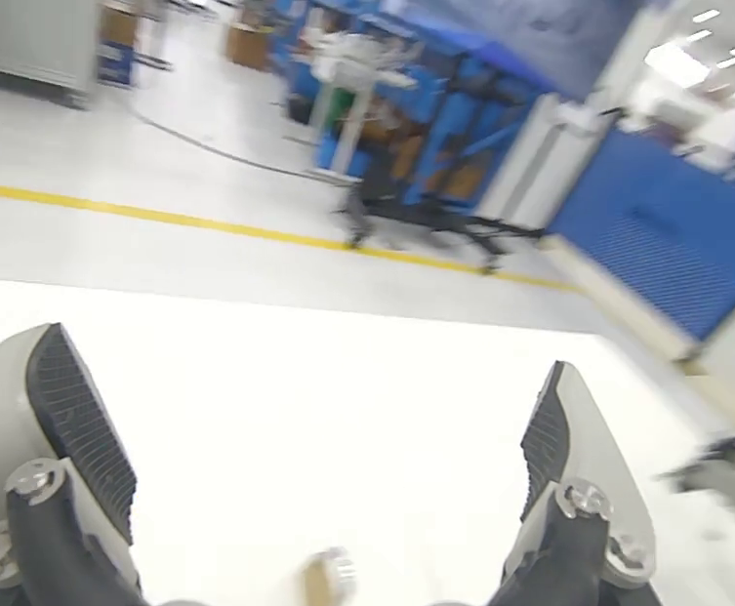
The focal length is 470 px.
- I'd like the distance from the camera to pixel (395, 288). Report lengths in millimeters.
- I'd say 2485 millimeters.
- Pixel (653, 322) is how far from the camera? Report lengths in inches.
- 123.7 inches from the camera.
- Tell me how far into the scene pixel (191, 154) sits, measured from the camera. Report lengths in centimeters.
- About 291.8 centimeters from the camera.
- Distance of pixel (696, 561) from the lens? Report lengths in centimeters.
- Around 50.9 centimeters.
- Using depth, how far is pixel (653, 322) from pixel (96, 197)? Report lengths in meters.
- Roughly 3.342 meters in a straight line.
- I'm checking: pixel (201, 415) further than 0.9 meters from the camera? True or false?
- False
